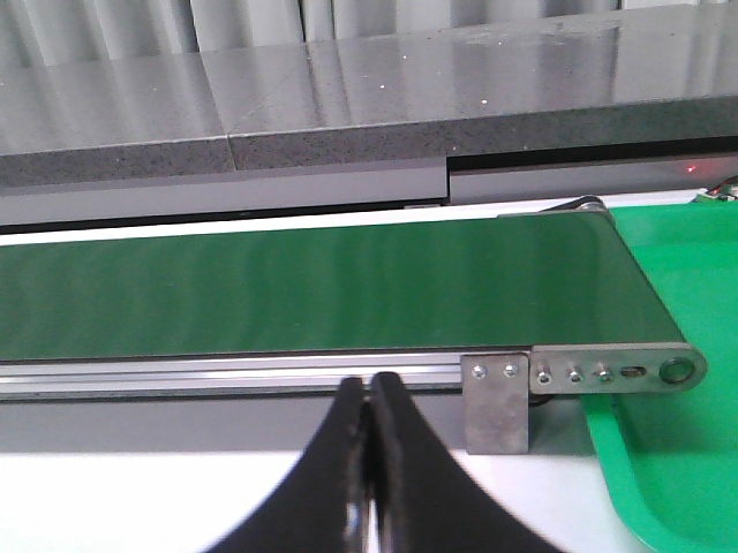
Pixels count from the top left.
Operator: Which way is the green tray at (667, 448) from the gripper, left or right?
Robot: Right.
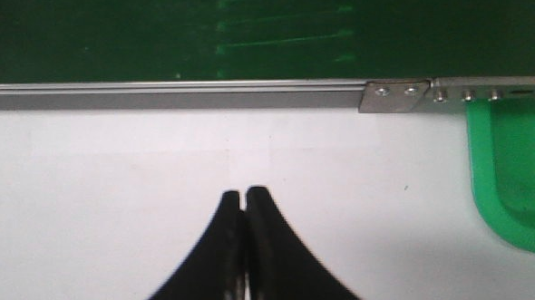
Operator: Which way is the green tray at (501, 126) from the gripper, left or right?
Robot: Right.
